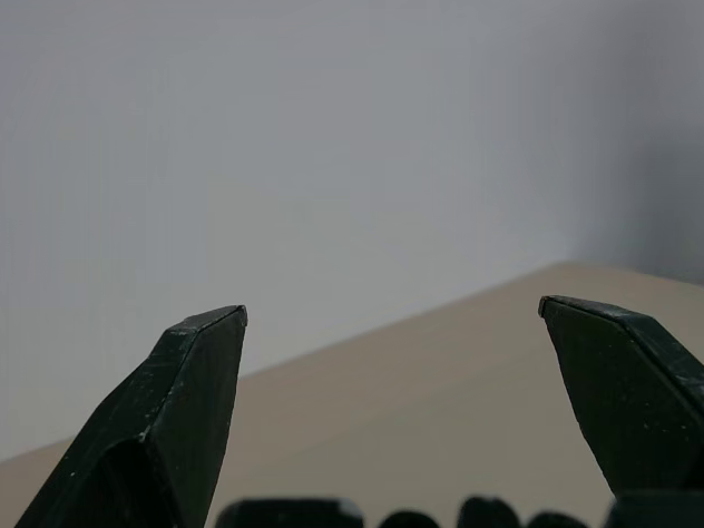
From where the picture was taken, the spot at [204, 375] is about 0.076 meters away.
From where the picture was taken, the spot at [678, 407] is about 0.062 meters away.
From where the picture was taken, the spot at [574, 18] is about 0.763 meters away.
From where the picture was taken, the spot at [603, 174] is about 0.841 meters away.
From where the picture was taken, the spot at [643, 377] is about 0.069 meters away.
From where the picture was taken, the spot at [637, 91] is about 0.830 meters away.
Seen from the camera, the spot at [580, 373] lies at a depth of 0.088 meters.
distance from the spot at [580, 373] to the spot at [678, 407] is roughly 0.026 meters
